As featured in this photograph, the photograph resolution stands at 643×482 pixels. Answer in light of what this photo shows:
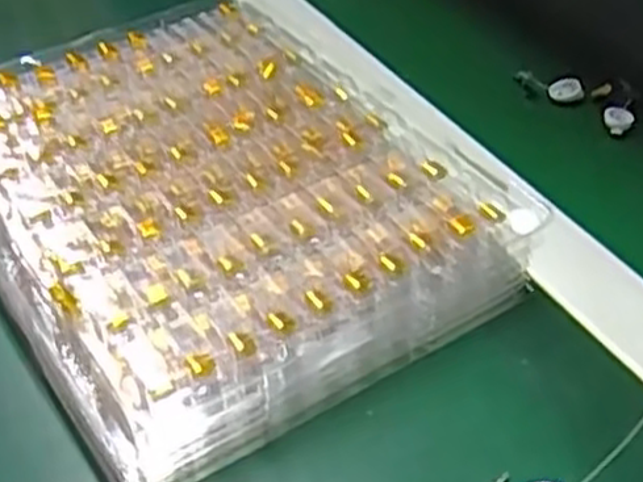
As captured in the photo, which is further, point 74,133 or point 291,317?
point 74,133

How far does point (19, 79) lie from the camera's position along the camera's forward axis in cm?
49.2

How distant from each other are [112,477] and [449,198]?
183 millimetres

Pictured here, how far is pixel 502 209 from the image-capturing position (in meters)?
0.408

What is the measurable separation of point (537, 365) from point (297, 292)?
104mm

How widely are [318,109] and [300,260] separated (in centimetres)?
10.9

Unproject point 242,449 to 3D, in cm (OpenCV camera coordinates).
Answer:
(-3.0, 7.9, 35.7)

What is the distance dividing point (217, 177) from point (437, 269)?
0.373 ft

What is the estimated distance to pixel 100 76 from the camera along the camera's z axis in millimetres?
494

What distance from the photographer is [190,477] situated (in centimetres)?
35.1

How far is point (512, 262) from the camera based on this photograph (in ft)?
1.308

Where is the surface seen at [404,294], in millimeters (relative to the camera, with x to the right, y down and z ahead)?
(33, 22, 378)

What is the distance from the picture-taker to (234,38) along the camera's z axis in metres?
0.522

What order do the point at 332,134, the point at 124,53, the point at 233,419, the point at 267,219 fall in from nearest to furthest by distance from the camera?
the point at 233,419, the point at 267,219, the point at 332,134, the point at 124,53

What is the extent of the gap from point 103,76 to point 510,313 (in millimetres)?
242

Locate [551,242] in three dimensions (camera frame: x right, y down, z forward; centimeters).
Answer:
(9.7, 0.1, 39.6)

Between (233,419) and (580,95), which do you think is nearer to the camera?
(233,419)

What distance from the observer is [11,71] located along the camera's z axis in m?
0.494

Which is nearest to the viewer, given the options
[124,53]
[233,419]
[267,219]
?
[233,419]

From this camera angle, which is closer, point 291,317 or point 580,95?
point 291,317

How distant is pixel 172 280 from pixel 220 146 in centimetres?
9.1

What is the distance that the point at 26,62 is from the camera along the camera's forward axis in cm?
50.9

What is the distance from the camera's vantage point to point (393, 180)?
42.3cm
